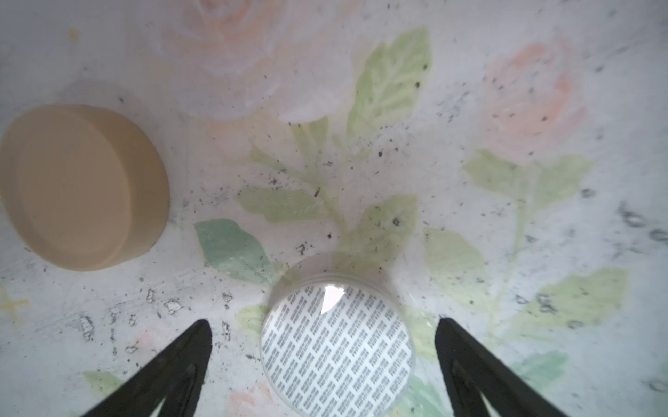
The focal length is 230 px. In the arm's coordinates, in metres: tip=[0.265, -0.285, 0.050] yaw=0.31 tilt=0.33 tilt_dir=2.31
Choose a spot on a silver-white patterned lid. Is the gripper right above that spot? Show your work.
Silver-white patterned lid: pixel (336, 346)
Going straight down, the gripper lands at: (334, 296)
Error right in the picture ≈ 0.000 m
Error up in the picture ≈ -0.028 m
Picture right, in the arm's axes = (cos(yaw), sin(yaw)) = (cos(0.31), sin(0.31)) = (0.952, 0.305)
Picture up, in the arm's axes = (-sin(yaw), cos(yaw)) = (-0.305, 0.952)
Move = error right · picture right + error up · picture up = 0.000 · (0.952, 0.305) + (-0.028) · (-0.305, 0.952) = (0.009, -0.027) m
Target = tip + move = (0.265, -0.285) + (0.009, -0.027) = (0.274, -0.312) m
Length of the move = √(0.009² + (-0.027)²) = 0.028 m
Lined up (within 0.02 m)? 0.028 ≥ 0.02, so no
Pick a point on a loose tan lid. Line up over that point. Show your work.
Loose tan lid: pixel (82, 188)
Going straight down, the gripper lands at: (334, 296)
Error right in the picture ≈ -0.128 m
Error up in the picture ≈ 0.053 m
Picture right, in the arm's axes = (cos(yaw), sin(yaw)) = (cos(0.31), sin(0.31)) = (0.952, 0.305)
Picture up, in the arm's axes = (-sin(yaw), cos(yaw)) = (-0.305, 0.952)
Move = error right · picture right + error up · picture up = -0.128 · (0.952, 0.305) + 0.053 · (-0.305, 0.952) = (-0.138, 0.011) m
Target = tip + move = (0.265, -0.285) + (-0.138, 0.011) = (0.127, -0.274) m
Length of the move = √((-0.138)² + 0.011²) = 0.138 m
Already lined up (within 0.02 m)? 0.138 ≥ 0.02, so no
